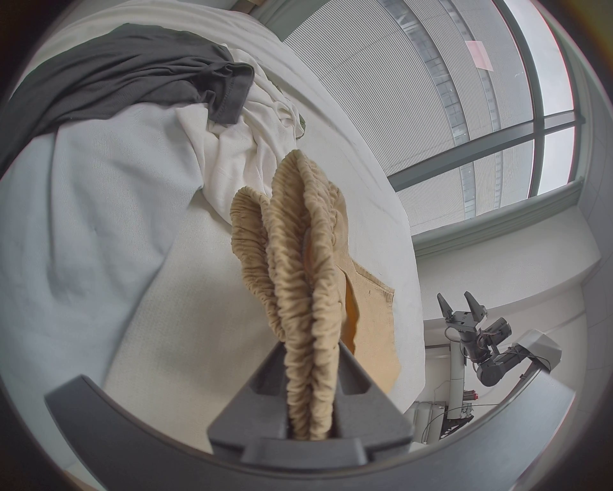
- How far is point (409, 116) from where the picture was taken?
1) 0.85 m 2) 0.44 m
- 1
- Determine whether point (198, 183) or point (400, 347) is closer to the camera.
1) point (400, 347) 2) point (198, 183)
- 2
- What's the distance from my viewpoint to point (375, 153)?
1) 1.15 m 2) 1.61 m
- 1
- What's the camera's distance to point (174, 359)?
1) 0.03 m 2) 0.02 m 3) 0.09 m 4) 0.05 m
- 3
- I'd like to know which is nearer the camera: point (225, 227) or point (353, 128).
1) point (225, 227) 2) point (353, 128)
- 1
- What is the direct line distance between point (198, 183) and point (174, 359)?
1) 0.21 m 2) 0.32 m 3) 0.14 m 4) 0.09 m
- 3
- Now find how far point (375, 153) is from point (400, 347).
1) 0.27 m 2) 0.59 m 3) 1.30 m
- 3
